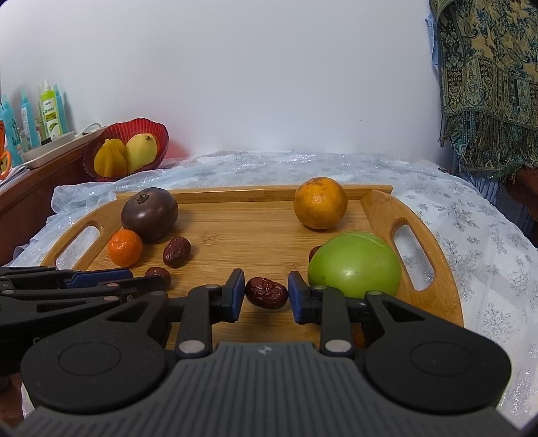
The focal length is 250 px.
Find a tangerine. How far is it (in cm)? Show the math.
Location: (320, 201)
Opposite edges: (293, 203), (347, 203)
Span in the image = 347 - 293 = 54 px
True span ≈ 5.1 cm
Distance from the camera = focal length · true span / span in the image = 250 · 5.1 / 54 = 23.6 cm
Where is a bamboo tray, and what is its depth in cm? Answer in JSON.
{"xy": [247, 228], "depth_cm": 25.9}
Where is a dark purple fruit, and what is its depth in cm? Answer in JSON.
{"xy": [150, 213], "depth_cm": 23.0}
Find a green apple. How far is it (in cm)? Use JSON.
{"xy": [357, 263], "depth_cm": 12.8}
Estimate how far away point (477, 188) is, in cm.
43.9
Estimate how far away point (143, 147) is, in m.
0.454
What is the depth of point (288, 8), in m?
0.439
